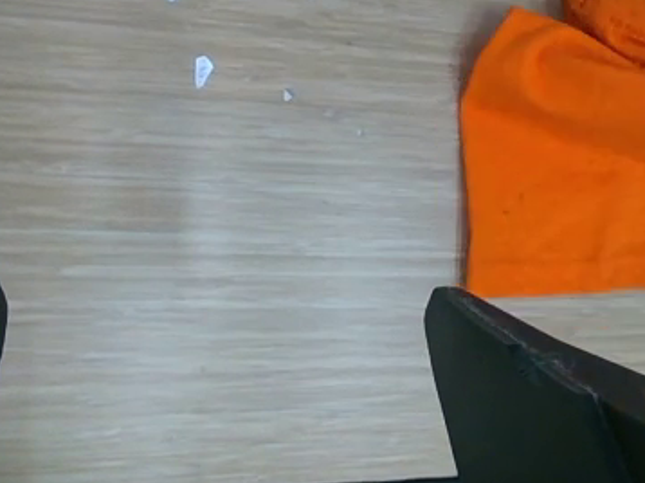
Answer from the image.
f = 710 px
the orange cloth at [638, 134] left or right of hand - Right.
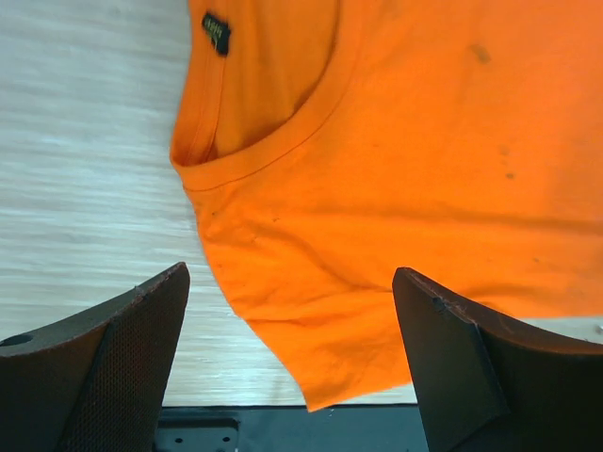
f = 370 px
the orange cloth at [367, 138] left or right of hand - Right.
